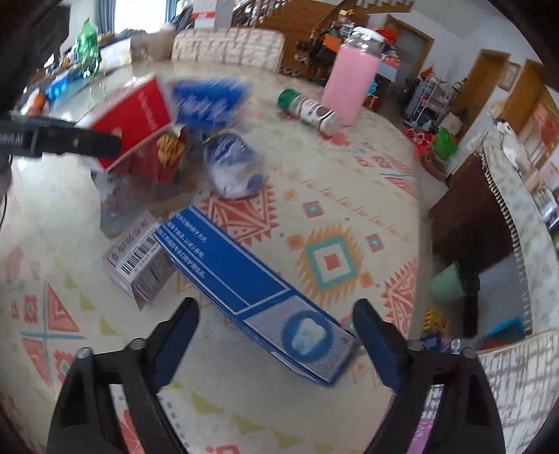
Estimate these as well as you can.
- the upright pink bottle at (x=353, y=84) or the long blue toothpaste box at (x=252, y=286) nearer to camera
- the long blue toothpaste box
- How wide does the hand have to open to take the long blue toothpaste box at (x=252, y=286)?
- 3.2 centimetres
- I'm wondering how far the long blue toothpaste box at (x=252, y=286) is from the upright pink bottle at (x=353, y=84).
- 33.6 centimetres
